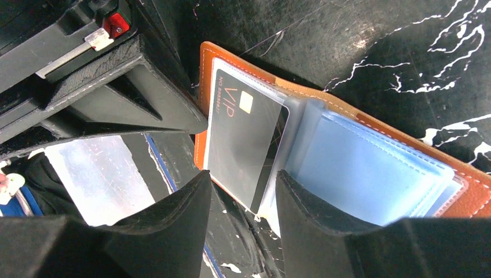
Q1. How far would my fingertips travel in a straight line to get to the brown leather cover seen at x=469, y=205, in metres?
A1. 0.105

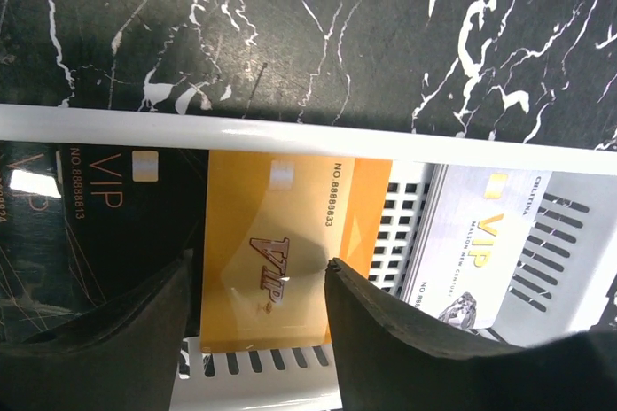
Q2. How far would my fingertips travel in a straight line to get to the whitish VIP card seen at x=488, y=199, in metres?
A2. 0.106

